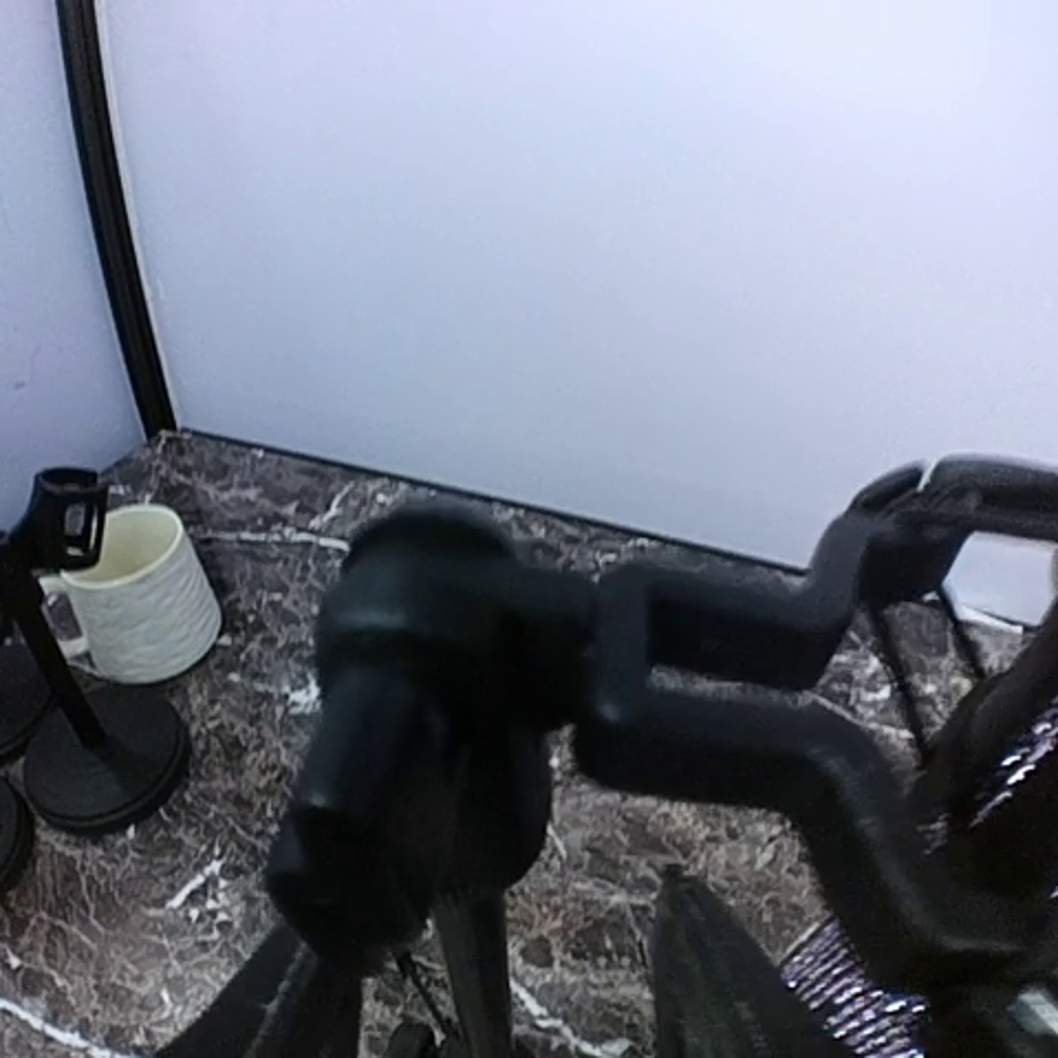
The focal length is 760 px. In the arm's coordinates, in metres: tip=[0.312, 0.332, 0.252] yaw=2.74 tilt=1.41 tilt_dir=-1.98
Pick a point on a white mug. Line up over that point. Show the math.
White mug: pixel (144, 605)
Where the gripper would land: (507, 913)
Offset right in the picture ~ -0.226 m
Offset up in the picture ~ 0.284 m
Picture right, in the arm's axes = (cos(yaw), sin(yaw)) = (cos(2.74), sin(2.74)) = (-0.920, 0.391)
Picture up, in the arm's axes = (-sin(yaw), cos(yaw)) = (-0.391, -0.920)
Move = offset right * picture right + offset up * picture up = -0.226 * (-0.920, 0.391) + 0.284 * (-0.391, -0.920) = (0.097, -0.350) m
Target = tip + move = (0.312, 0.332) + (0.097, -0.350) = (0.409, -0.018) m
Distance to move = sqrt(0.097**2 + (-0.350)**2) = 0.363 m
Lined up before the move (within 0.02 m)? 0.363 >= 0.02, so no
